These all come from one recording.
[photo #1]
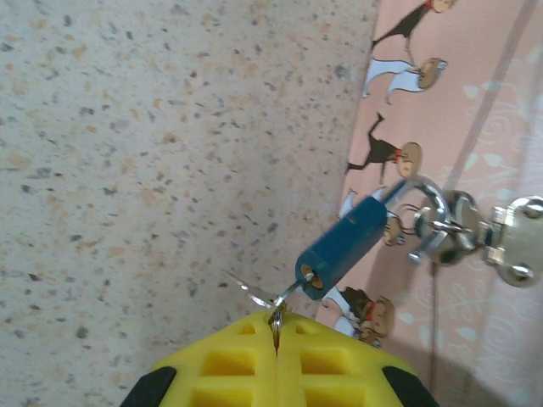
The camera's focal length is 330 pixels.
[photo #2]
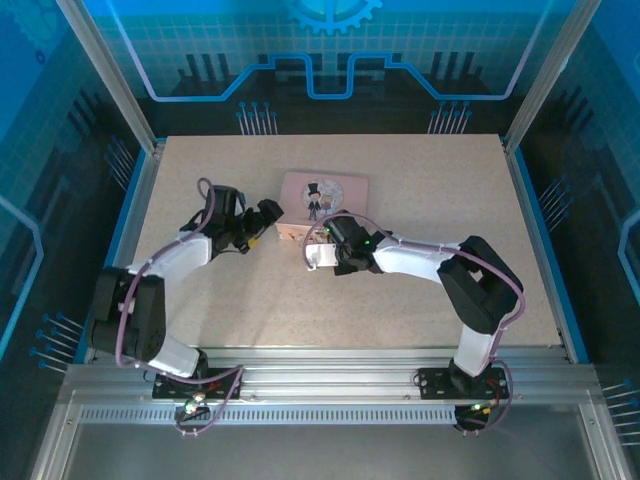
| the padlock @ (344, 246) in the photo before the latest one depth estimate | 8.2 cm |
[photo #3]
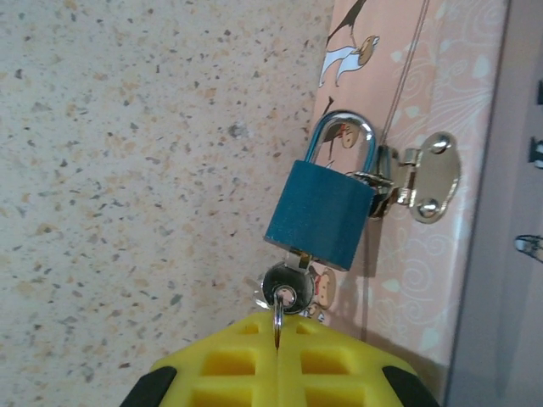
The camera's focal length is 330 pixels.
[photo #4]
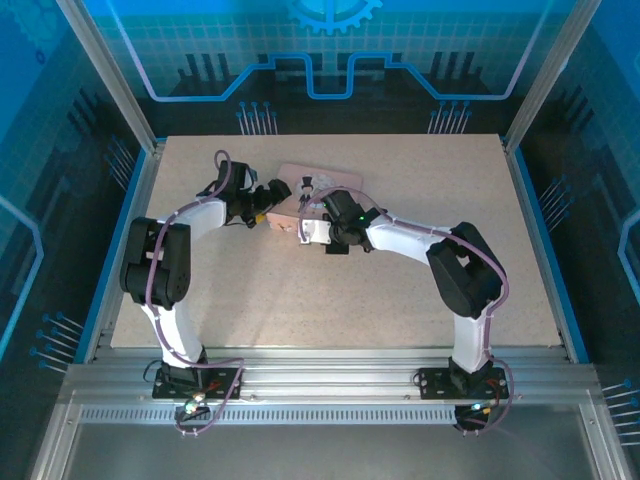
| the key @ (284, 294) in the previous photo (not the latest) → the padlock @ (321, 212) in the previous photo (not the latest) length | 2.4 cm |
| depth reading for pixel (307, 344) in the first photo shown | 7.2 cm |
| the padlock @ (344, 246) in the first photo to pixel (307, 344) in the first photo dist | 2.5 cm |
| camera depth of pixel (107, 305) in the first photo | 10.7 cm |
